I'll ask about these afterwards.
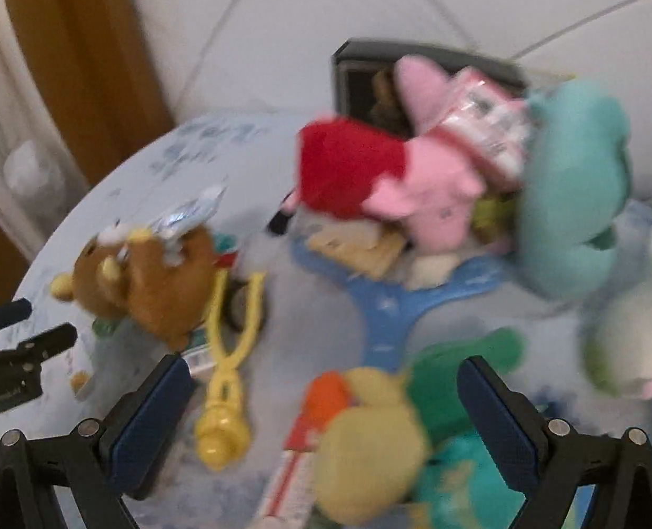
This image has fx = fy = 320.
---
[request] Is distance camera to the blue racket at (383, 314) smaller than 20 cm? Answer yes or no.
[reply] No.
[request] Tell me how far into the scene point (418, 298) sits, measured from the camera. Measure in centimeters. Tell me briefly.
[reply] The depth is 33.7 cm.
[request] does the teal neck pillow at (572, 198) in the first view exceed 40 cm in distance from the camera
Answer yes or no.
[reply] No.
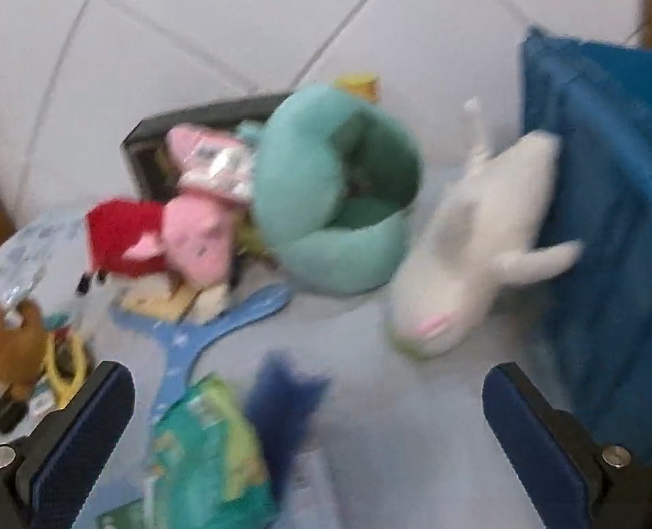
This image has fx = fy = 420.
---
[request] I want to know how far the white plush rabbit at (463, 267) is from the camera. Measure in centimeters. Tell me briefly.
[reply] Maybe 35.6 cm.
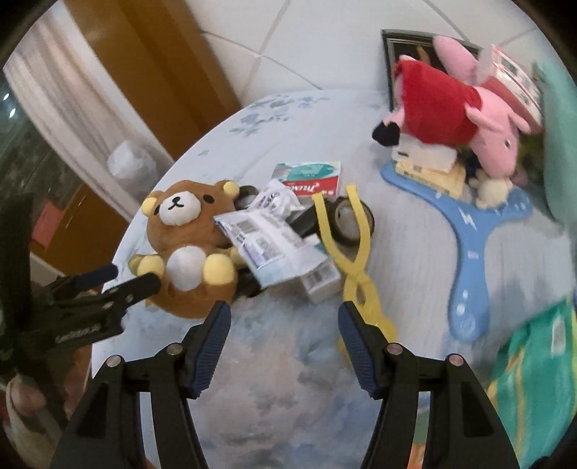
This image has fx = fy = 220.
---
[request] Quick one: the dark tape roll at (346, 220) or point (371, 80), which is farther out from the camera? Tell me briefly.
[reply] Point (371, 80), by depth.
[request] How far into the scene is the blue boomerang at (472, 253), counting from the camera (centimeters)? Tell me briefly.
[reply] It's about 18.1 cm away.
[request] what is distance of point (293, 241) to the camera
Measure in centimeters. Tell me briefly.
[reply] Its depth is about 20.8 cm.
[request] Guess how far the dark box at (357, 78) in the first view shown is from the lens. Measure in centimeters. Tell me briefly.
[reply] Approximately 38.8 cm.
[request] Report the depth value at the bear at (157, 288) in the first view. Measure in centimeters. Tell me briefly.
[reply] The camera is 24.5 cm from the bear at (157, 288) in the first view.
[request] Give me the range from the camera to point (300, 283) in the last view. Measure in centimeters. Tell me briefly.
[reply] I'd say 24.7 cm.
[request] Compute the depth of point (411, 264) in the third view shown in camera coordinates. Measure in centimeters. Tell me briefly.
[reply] It's roughly 21.4 cm from the lens.
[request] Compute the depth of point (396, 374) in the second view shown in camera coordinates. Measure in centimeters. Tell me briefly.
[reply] 43.4 cm from the camera.
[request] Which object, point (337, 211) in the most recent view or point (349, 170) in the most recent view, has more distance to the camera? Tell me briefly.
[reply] Point (349, 170) in the most recent view is further.
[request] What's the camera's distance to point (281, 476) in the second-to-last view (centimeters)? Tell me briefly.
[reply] Point (281, 476) in the second-to-last view sits about 32.3 cm away.
